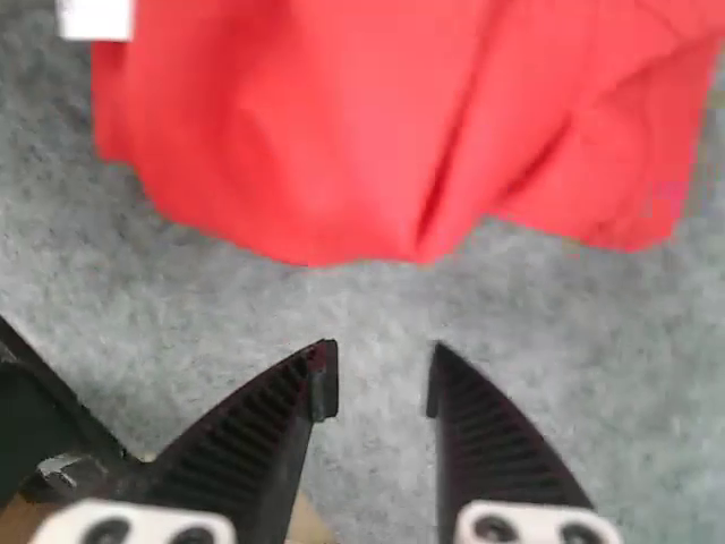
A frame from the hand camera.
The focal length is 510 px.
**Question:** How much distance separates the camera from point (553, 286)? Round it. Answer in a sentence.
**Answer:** The distance from the camera to point (553, 286) is 0.18 metres.

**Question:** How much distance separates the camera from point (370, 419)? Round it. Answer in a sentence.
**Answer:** The distance from the camera to point (370, 419) is 0.20 metres.

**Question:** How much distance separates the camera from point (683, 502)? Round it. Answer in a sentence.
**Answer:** The distance from the camera to point (683, 502) is 0.22 metres.

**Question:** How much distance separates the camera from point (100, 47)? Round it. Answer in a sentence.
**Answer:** The distance from the camera to point (100, 47) is 0.14 metres.

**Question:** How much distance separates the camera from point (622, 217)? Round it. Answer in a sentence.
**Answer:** The distance from the camera to point (622, 217) is 0.16 metres.

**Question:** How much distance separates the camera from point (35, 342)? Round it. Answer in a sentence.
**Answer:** The distance from the camera to point (35, 342) is 0.19 metres.

